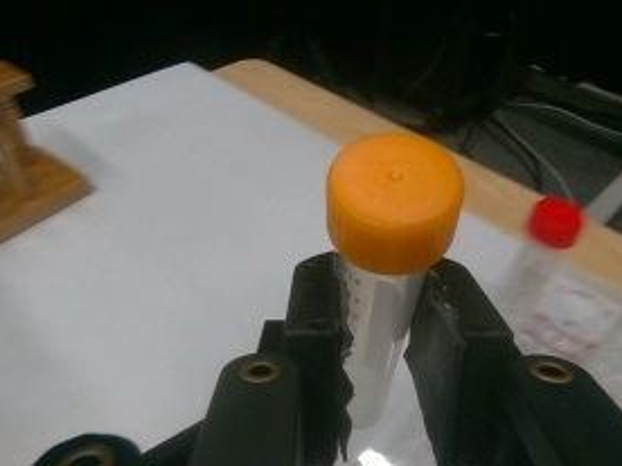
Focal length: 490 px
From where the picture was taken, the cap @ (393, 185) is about 5.9 cm away.
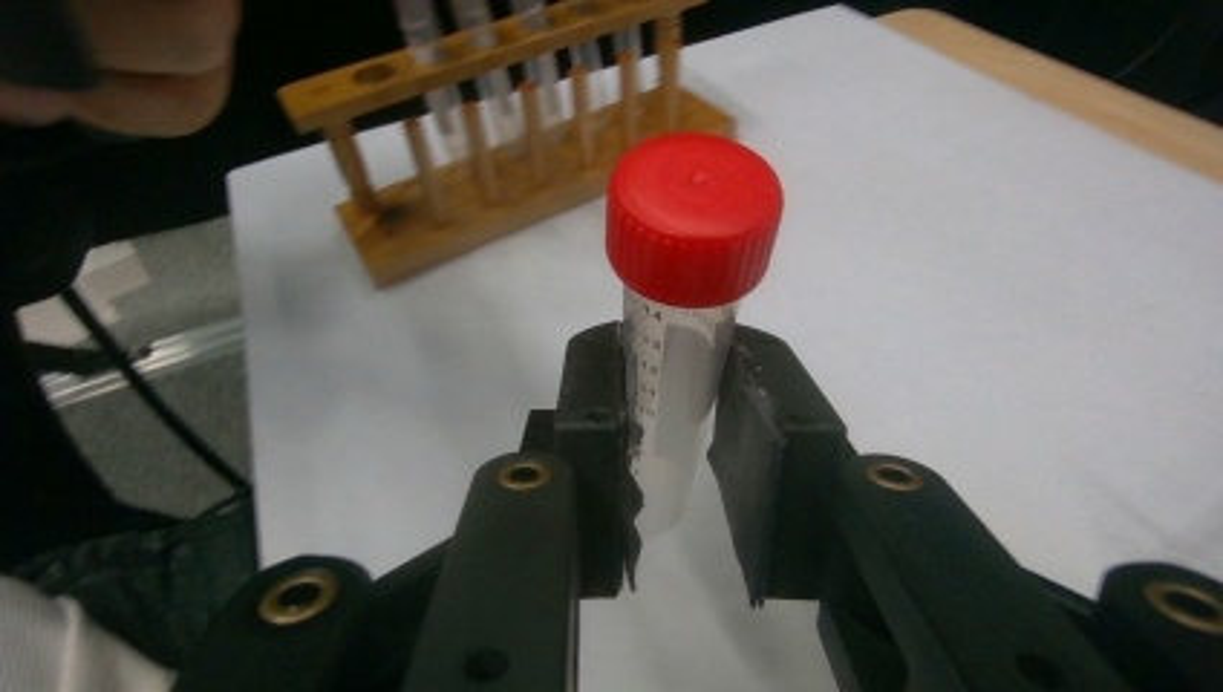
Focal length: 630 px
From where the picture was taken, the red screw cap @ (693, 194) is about 6.0 cm away.
